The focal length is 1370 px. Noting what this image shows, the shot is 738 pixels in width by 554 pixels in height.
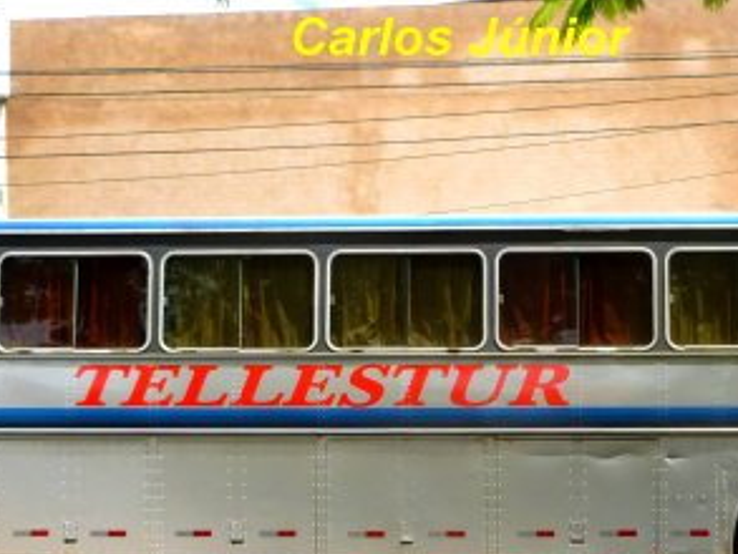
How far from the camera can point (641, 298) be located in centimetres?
1154

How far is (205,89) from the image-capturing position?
32.0m

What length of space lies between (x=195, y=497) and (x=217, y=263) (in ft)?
6.62

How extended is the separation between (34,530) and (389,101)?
21.2m

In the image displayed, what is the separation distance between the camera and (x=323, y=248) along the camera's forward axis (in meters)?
11.9

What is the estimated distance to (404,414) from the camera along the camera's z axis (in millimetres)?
11626

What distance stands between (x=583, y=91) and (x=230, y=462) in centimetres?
2108

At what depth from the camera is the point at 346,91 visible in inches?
1258

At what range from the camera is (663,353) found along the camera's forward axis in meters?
11.5

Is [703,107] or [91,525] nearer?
[91,525]

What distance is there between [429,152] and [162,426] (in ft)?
67.5

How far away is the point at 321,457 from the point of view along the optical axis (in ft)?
38.4

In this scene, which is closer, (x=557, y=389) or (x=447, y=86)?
(x=557, y=389)

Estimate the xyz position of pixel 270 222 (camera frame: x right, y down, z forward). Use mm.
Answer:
(-851, -472, 11916)

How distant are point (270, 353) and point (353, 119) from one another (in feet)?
67.4

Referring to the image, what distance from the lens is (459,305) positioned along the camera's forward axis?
1172 cm

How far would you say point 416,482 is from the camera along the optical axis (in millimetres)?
11609

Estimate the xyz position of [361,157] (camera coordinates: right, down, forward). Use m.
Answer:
(-0.17, -2.79, 31.85)

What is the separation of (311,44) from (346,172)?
10.3 feet

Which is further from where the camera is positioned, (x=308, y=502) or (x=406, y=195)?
(x=406, y=195)

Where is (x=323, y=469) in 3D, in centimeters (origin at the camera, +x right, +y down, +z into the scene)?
(-38, 164, 1169)
